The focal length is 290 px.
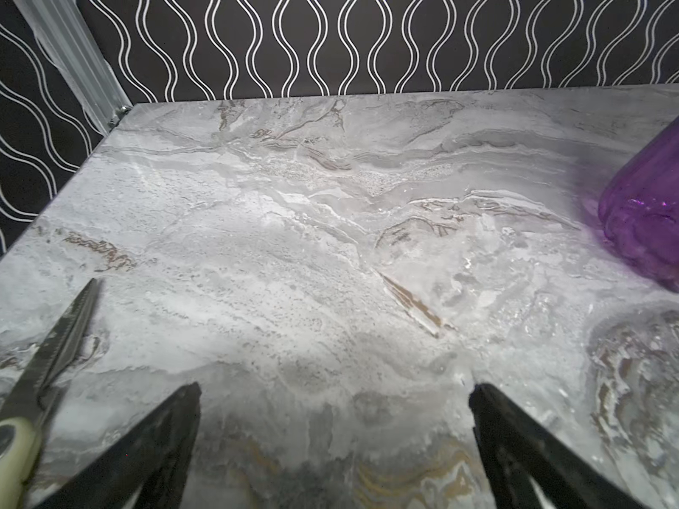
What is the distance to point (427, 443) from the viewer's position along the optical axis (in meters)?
0.139

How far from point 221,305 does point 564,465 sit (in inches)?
6.75

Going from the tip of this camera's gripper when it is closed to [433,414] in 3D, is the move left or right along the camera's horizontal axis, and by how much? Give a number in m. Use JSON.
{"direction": "right", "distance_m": 0.048}

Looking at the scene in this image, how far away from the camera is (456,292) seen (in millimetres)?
187

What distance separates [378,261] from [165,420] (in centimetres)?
14.9

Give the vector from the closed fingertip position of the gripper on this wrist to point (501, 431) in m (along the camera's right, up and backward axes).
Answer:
(0.047, 0.000, 0.014)

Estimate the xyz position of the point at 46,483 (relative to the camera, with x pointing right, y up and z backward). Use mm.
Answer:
(-129, -94, -130)

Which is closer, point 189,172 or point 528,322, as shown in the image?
point 528,322

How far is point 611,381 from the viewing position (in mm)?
154

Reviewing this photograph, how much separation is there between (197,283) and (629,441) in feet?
0.805

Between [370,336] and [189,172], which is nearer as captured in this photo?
[370,336]

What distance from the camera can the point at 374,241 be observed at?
0.214 meters

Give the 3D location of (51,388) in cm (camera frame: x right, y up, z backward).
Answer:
(-15.0, -6.5, -15.1)

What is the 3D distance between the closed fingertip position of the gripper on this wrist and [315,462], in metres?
0.058

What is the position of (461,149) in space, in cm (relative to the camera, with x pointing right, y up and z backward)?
(12.4, 10.0, -28.6)

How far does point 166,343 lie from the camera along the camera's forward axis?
0.550 ft

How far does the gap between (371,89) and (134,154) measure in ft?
1.012

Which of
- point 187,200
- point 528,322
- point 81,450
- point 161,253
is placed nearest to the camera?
point 81,450

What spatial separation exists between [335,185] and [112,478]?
22.0 centimetres

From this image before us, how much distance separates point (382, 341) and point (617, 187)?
194mm

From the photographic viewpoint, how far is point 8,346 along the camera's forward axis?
0.167 meters

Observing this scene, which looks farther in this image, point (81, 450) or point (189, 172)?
point (189, 172)

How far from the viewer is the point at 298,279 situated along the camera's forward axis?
7.62 inches

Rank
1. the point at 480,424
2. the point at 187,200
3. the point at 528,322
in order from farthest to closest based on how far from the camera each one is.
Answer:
1. the point at 187,200
2. the point at 528,322
3. the point at 480,424

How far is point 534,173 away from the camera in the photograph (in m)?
0.262

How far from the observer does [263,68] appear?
0.375m

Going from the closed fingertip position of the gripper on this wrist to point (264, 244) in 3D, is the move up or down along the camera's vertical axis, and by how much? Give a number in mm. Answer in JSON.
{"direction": "up", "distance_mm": 54}
